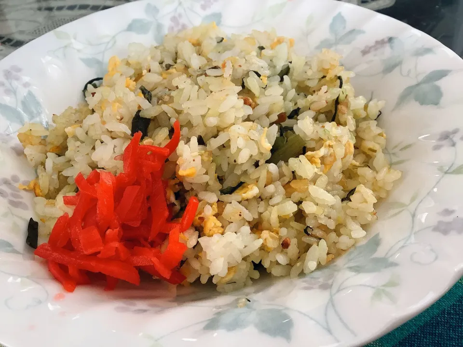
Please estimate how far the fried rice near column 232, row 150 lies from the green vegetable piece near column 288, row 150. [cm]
Straight line: 2.7 cm.
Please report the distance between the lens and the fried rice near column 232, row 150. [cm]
20.0 cm from the camera.
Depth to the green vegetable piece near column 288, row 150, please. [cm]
The depth is 21.4 cm.
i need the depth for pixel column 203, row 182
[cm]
Roughly 20.5 cm.
